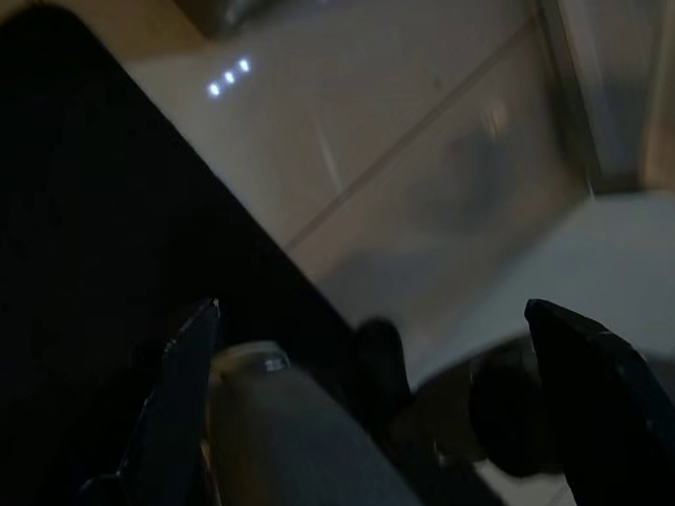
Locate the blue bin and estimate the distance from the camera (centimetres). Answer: I can't see the blue bin here.
Which is the far one, pixel <485, 69> or pixel <324, 321>? Answer: Pixel <485, 69>
Say the depth of pixel <330, 234>. Answer: Approx. 67.2 cm
